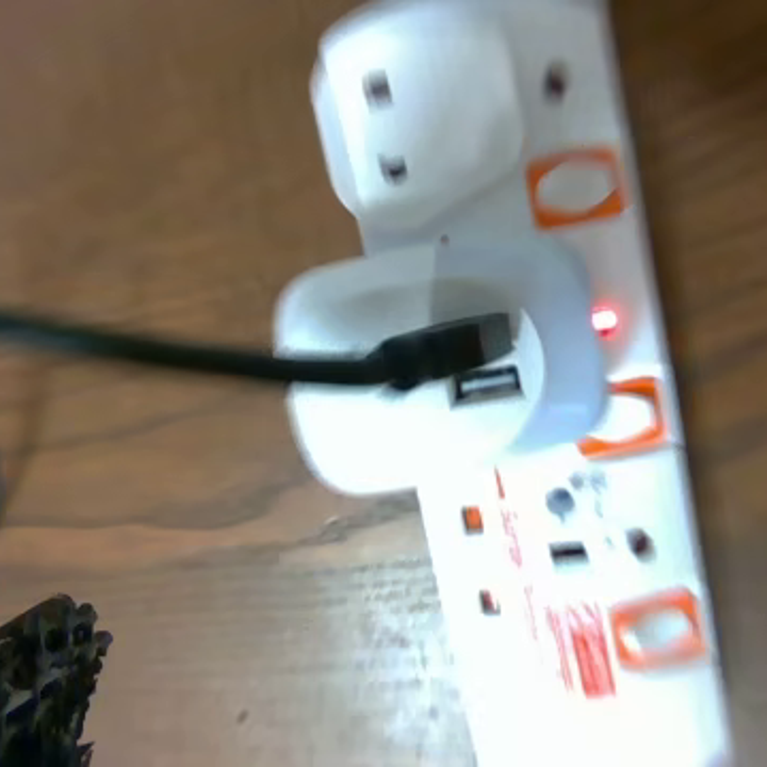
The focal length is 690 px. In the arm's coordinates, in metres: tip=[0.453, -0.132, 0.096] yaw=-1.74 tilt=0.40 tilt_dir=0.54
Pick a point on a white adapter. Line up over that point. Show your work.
White adapter: pixel (412, 82)
Going straight down, the gripper lands at: (497, 480)
Error right in the picture ≈ -0.021 m
Error up in the picture ≈ 0.095 m
Picture right, in the arm's axes = (cos(yaw), sin(yaw)) = (cos(-1.74), sin(-1.74)) = (-0.168, -0.986)
Picture up, in the arm's axes = (-sin(yaw), cos(yaw)) = (0.986, -0.168)
Move = error right × picture right + error up × picture up = -0.021 × (-0.168, -0.986) + 0.095 × (0.986, -0.168) = (0.097, 0.005) m
New position = tip + move = (0.453, -0.132) + (0.097, 0.005) = (0.550, -0.127) m
Length of the move = √(0.097² + 0.005²) = 0.097 m
Lined up before the move (within 0.02 m)? 0.097 ≥ 0.02, so no
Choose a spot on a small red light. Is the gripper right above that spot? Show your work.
Small red light: pixel (612, 316)
Going straight down, the gripper lands at: (497, 480)
Error right in the picture ≈ 0.025 m
Error up in the picture ≈ 0.042 m
Picture right, in the arm's axes = (cos(yaw), sin(yaw)) = (cos(-1.74), sin(-1.74)) = (-0.168, -0.986)
Picture up, in the arm's axes = (-sin(yaw), cos(yaw)) = (0.986, -0.168)
Move = error right × picture right + error up × picture up = 0.025 × (-0.168, -0.986) + 0.042 × (0.986, -0.168) = (0.037, -0.032) m
New position = tip + move = (0.453, -0.132) + (0.037, -0.032) = (0.490, -0.164) m
Length of the move = √(0.037² + (-0.032)²) = 0.049 m
Lined up (within 0.02 m)? 0.049 ≥ 0.02, so no
